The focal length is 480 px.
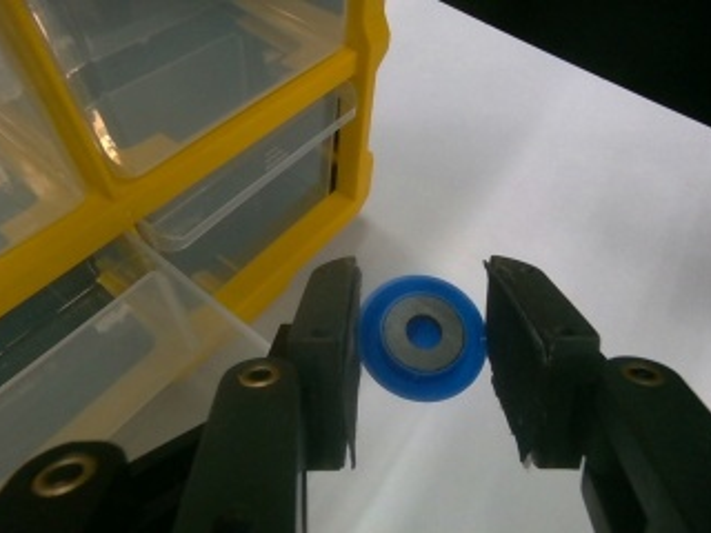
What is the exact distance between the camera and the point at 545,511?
8.78 inches

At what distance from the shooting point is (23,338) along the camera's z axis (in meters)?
0.23

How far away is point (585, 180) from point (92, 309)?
33.1 cm

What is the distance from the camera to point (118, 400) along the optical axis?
0.20 meters

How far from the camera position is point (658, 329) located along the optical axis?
0.929 feet

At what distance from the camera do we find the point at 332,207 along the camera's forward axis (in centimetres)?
28.5

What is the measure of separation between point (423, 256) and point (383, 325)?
0.694 feet

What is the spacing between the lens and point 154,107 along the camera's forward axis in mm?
158

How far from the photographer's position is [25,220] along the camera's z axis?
144 mm

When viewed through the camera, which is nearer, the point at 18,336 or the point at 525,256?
the point at 18,336

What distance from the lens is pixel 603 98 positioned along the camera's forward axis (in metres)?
0.41

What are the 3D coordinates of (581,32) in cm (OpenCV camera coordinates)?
(26.7, -27.8, 55.6)

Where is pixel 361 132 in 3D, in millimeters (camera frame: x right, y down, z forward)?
(3, -69, 247)

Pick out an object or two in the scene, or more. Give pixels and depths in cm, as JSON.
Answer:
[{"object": "blue disc", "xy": [423, 378], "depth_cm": 8.9}]

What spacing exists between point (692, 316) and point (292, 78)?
0.906 ft

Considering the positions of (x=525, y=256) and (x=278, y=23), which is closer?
(x=278, y=23)

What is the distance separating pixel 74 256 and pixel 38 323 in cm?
11.0
